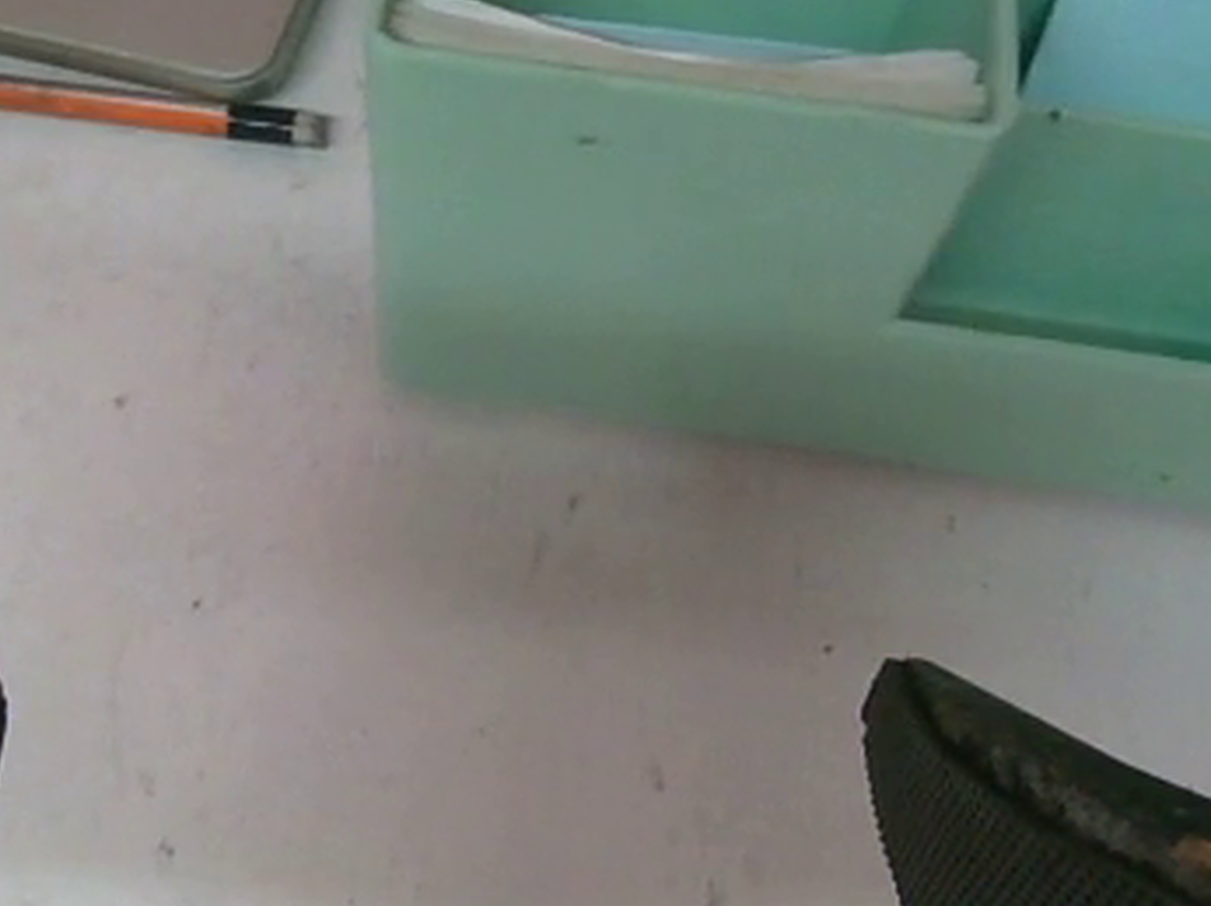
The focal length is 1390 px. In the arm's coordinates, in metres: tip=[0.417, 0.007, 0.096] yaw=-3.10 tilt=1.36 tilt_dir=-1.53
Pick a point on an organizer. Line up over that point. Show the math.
Organizer: at (908, 260)
Going straight down, the gripper lands at: (419, 866)
Gap right in the picture ≈ 0.068 m
Gap up in the picture ≈ 0.073 m
Picture right, in the arm's axes = (cos(yaw), sin(yaw)) = (cos(-3.10), sin(-3.10)) = (-0.999, -0.042)
Picture up, in the arm's axes = (-sin(yaw), cos(yaw)) = (0.042, -0.999)
Move = gap right × picture right + gap up × picture up = 0.068 × (-0.999, -0.042) + 0.073 × (0.042, -0.999) = (-0.065, -0.076) m
Target = tip + move = (0.417, 0.007) + (-0.065, -0.076) = (0.352, -0.069) m
Length of the move = √((-0.065)² + (-0.076)²) = 0.100 m
Lined up before the move (within 0.02 m)? 0.100 ≥ 0.02, so no
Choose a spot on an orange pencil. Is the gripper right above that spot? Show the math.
Orange pencil: at (117, 106)
Going straight down, the gripper lands at: (419, 866)
Gap right in the picture ≈ -0.065 m
Gap up in the picture ≈ 0.150 m
Picture right, in the arm's axes = (cos(yaw), sin(yaw)) = (cos(-3.10), sin(-3.10)) = (-0.999, -0.042)
Picture up, in the arm's axes = (-sin(yaw), cos(yaw)) = (0.042, -0.999)
Move = gap right × picture right + gap up × picture up = -0.065 × (-0.999, -0.042) + 0.150 × (0.042, -0.999) = (0.071, -0.147) m
Target = tip + move = (0.417, 0.007) + (0.071, -0.147) = (0.488, -0.140) m
Length of the move = √(0.071² + (-0.147)²) = 0.163 m
Lined up (within 0.02 m)? 0.163 ≥ 0.02, so no
